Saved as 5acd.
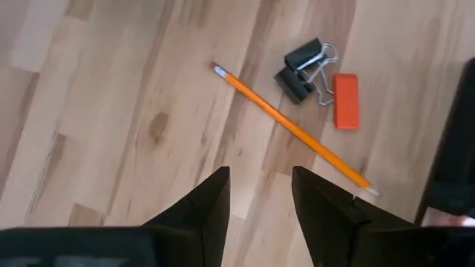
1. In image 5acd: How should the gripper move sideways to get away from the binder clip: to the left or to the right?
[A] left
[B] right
[A]
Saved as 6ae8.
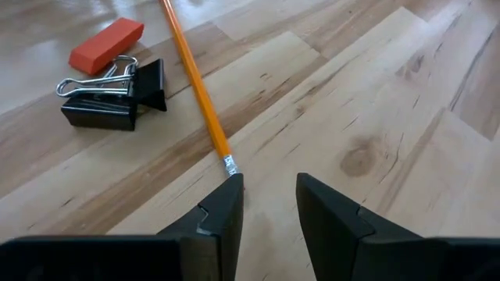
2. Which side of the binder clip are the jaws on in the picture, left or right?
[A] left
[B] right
[B]
